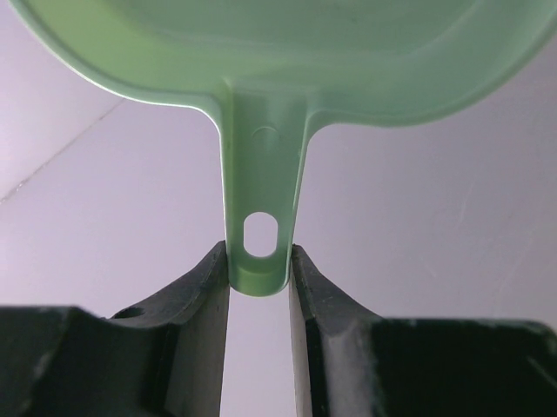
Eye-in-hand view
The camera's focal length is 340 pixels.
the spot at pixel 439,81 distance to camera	11 cm
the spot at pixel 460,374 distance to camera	3 cm
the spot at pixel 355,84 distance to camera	11 cm
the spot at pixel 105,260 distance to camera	37 cm
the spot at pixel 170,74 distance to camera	11 cm
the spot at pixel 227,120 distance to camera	10 cm
